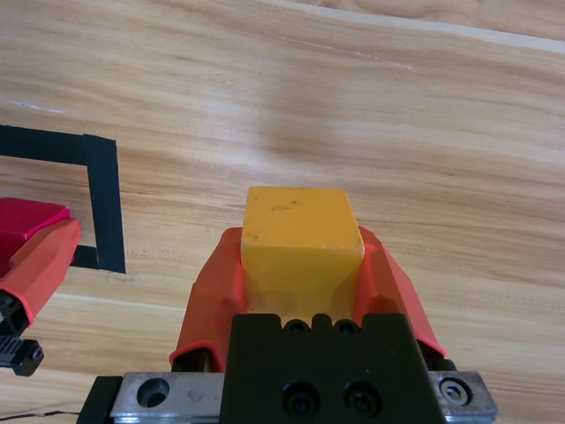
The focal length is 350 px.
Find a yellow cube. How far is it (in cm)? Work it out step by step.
Location: (303, 252)
Edges: (241, 253), (361, 257)
Span in pixels = √((361 − 241)² + (257 − 253)²) = 120 px
True span ≈ 4.0 cm
Distance from the camera = focal length × true span ÷ span in pixels = 350 × 4.0 ÷ 120 = 11.7 cm
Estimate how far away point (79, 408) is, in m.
0.33
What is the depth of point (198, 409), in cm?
7.2
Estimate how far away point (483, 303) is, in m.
0.27
